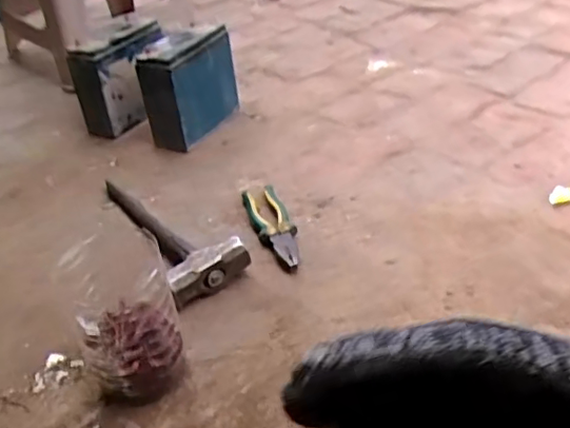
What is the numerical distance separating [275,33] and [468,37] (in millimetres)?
457

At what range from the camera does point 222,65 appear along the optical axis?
113.9 centimetres

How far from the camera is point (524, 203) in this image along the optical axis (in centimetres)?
88.3

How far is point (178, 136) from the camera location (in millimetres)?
1099

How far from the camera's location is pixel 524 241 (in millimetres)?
808

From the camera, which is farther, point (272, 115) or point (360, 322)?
point (272, 115)

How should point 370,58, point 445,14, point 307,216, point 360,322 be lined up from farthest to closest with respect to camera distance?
point 445,14 > point 370,58 > point 307,216 > point 360,322

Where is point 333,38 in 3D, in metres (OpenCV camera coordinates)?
(0.116, -0.422, 1.497)

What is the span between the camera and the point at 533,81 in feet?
3.96

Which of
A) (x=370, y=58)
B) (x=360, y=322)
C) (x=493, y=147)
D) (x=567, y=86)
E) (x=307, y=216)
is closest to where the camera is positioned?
(x=360, y=322)

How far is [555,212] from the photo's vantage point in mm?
867

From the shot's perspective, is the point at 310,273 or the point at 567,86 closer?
the point at 310,273

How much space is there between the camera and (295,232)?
2.810ft

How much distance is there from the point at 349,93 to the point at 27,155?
2.053ft

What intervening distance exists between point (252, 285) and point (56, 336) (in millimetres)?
244

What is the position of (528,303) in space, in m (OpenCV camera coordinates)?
(0.277, 0.101, 0.714)

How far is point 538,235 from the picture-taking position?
821mm

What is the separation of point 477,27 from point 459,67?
24.5cm

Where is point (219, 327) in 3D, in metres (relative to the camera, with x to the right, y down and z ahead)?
(-0.078, 0.135, 0.743)

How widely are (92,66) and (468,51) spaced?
80.5cm

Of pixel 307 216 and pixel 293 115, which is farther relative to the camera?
pixel 293 115

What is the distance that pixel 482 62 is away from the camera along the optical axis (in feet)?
4.33

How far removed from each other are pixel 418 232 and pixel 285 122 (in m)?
0.41
